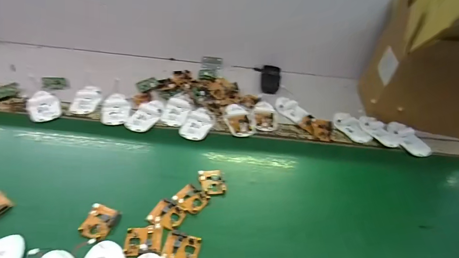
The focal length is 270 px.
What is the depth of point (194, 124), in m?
0.58
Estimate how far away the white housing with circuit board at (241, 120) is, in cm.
59.5
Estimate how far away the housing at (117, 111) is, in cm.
59.2
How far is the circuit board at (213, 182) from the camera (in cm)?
48.4
